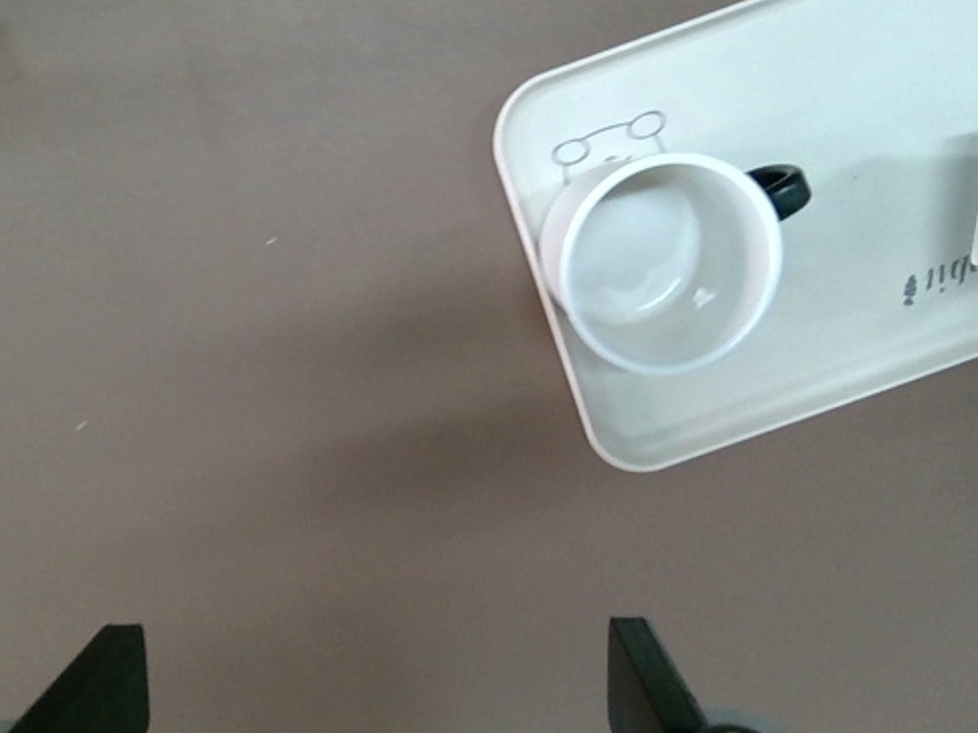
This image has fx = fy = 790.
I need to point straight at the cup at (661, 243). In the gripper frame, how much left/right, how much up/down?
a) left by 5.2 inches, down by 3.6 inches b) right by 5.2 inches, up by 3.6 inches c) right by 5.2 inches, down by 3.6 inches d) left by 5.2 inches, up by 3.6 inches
b
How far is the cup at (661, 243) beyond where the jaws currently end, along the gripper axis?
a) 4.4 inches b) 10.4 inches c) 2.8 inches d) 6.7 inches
b
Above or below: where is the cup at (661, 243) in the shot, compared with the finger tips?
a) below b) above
b
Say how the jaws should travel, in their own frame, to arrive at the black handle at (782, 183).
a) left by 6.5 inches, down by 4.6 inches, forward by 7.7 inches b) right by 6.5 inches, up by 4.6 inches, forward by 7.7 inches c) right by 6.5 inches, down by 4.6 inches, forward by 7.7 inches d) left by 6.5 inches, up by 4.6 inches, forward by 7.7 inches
b
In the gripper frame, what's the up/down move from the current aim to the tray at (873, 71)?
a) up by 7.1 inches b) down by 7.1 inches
a
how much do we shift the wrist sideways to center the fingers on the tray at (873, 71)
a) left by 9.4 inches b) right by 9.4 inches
b
